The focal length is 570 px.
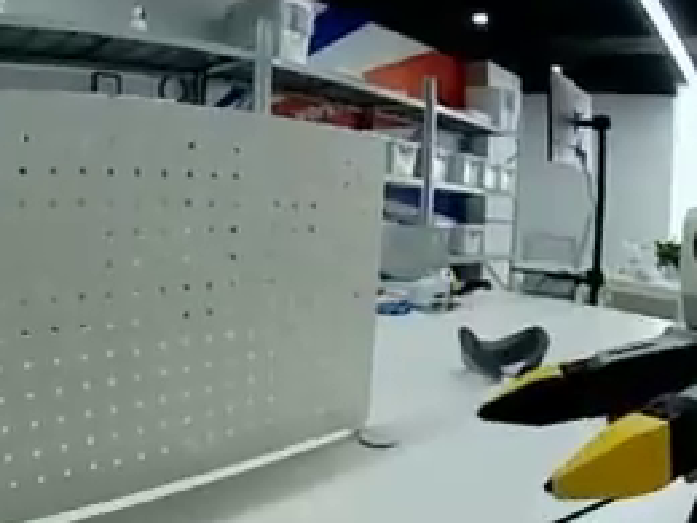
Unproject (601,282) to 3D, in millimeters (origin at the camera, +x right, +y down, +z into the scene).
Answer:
(1020, 64, 2119)

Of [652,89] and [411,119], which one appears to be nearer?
[411,119]

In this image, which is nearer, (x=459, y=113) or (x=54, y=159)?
(x=54, y=159)

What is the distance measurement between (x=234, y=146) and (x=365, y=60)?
13.279 ft

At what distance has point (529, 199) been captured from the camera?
5.552m

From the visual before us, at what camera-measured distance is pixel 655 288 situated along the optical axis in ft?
9.879

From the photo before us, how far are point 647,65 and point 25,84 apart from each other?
5604 mm

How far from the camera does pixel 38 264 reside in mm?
398

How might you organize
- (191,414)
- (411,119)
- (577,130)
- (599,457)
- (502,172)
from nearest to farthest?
1. (599,457)
2. (191,414)
3. (577,130)
4. (411,119)
5. (502,172)

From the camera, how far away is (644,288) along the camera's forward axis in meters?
3.024

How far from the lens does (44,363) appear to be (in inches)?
16.01

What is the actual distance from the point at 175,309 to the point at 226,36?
118.80 inches

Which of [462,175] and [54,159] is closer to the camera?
[54,159]

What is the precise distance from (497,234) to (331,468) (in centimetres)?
479.6

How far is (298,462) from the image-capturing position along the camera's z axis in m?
0.604

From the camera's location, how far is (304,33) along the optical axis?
313.2 centimetres

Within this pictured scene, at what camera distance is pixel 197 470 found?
0.528 meters

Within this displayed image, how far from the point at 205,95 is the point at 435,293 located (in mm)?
2182

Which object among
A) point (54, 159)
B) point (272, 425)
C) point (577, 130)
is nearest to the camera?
point (54, 159)

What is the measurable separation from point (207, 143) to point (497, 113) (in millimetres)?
4962

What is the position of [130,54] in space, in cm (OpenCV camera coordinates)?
(-107.3, -107.6, 259.6)

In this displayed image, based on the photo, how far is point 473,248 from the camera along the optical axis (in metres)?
4.808

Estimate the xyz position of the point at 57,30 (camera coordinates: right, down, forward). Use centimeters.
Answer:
(-121.0, -103.3, 206.9)
